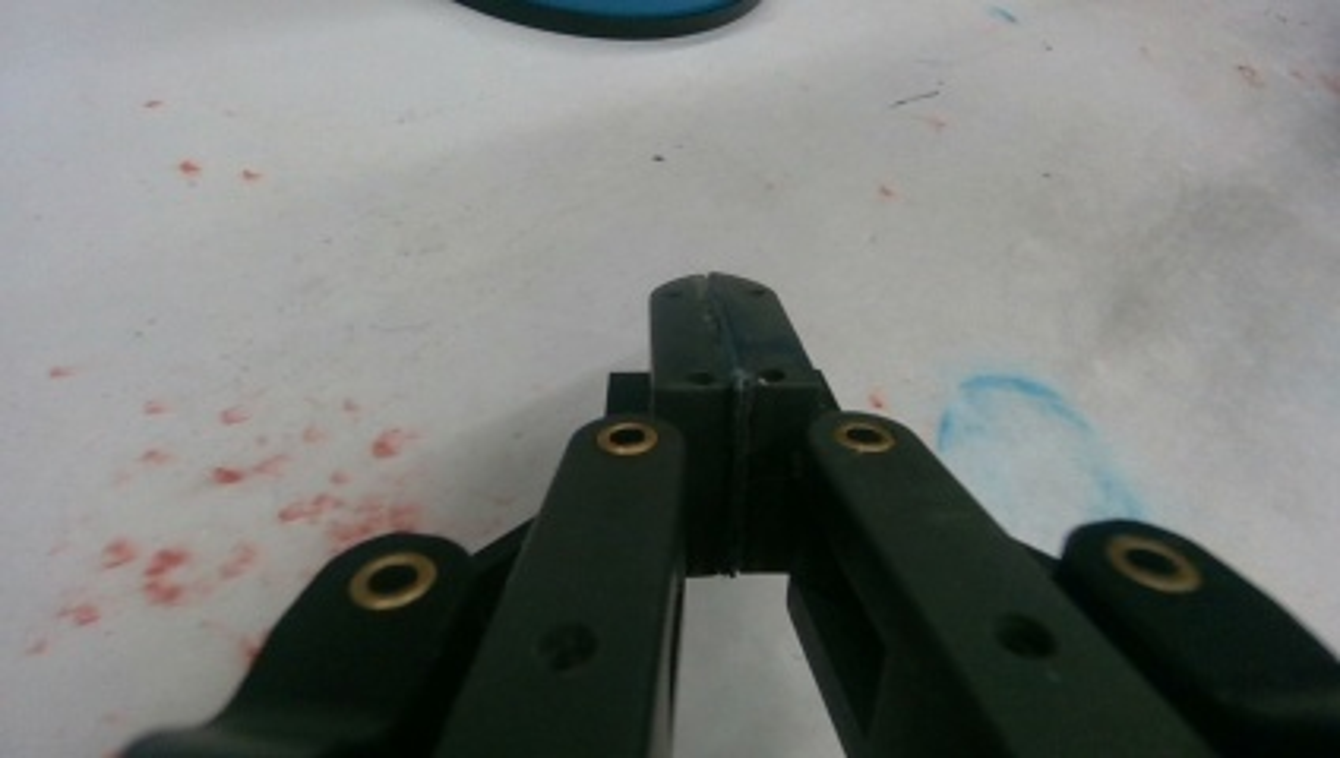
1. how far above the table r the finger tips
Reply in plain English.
I'd estimate 3.2cm.
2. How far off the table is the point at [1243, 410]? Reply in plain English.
Its height is 0.0cm.
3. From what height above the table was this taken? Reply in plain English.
It's 11.7cm up.
